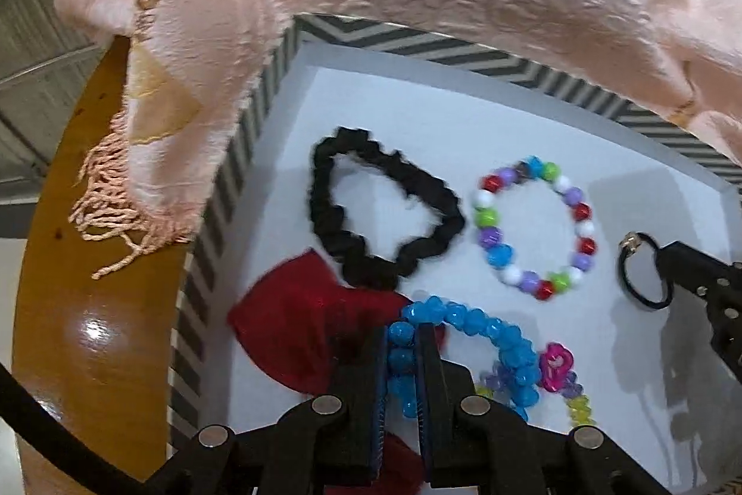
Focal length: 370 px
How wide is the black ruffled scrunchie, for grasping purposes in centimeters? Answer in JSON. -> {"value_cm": 5.1}
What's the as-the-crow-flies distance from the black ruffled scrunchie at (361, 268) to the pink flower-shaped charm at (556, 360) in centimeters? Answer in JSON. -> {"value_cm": 9.4}
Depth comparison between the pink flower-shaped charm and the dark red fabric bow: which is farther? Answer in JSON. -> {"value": "pink flower-shaped charm"}
